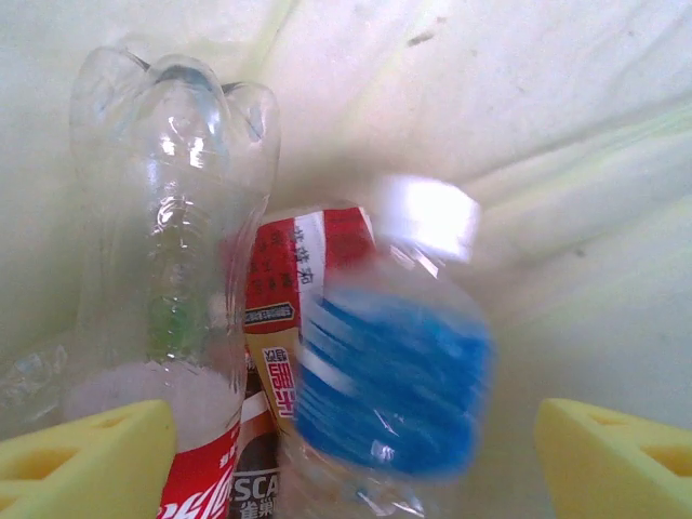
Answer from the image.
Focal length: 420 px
Could you estimate how far pixel 120,468 is from the camera in centimetres? Use a full sentence.
=> From the viewpoint of this photo, pixel 120,468 is 7.3 cm away.
20 cm — is pixel 516,150 closer than that to the camera? Yes or no?
=> yes
Given 6.9 cm, is pixel 546,363 nearer the camera than that? Yes or no?
=> no
Which sits further from the lens, pixel 599,501 or pixel 456,151? Use a full sentence.
=> Of the two, pixel 456,151 and pixel 599,501, the farther is pixel 456,151.
What's the camera depth reading for pixel 434,116 in centimetres? Use a full sentence.
=> In camera coordinates, pixel 434,116 has a depth of 14.1 cm.
Pixel 220,53 is less than 8 cm from camera, true? Yes or no?
=> no
